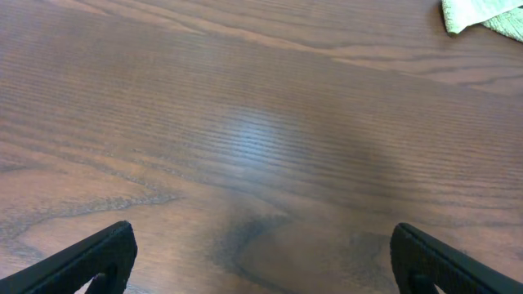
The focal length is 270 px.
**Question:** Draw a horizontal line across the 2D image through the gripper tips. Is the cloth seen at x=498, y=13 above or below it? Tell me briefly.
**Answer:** In the 2D image, the cloth seen at x=498, y=13 is above the gripper tips.

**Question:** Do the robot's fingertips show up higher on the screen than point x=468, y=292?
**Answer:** Yes.

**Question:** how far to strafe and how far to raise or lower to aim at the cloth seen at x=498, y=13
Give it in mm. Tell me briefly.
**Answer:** Move the gripper 306mm right and 86mm up.

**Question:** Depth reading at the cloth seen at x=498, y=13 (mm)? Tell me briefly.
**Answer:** Around 339mm.

